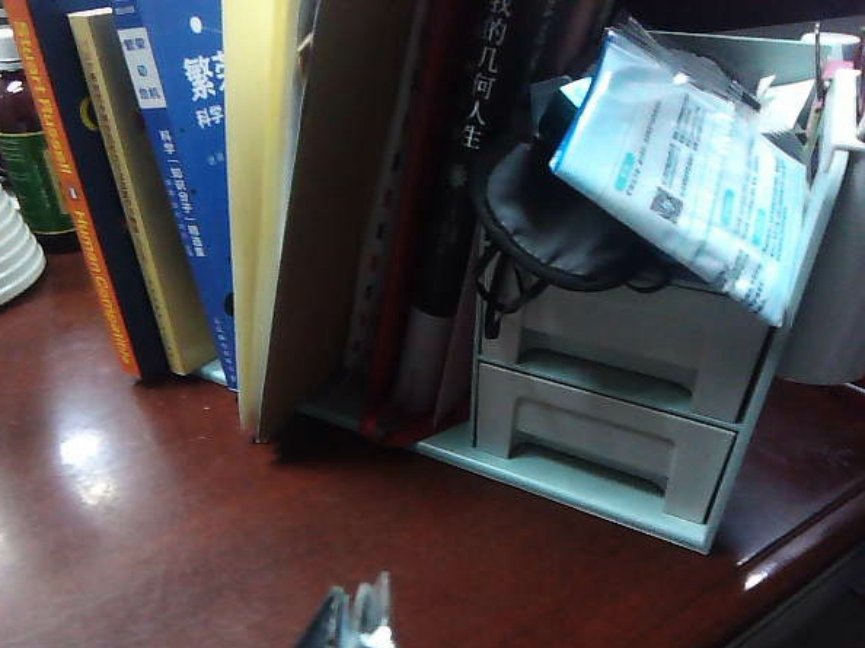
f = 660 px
- How far forward until the jaws are level with the white printed packet seen at (689,168)? Round it.
- approximately 0.18 m
- What's the sideways correction so the jaws line up with the white printed packet seen at (689,168)? Round it.
- right: 0.11 m
- Compute the up-down displacement of the white printed packet seen at (689,168) from the gripper's pointing axis in the end effector's frame. Round it.
- up: 0.01 m
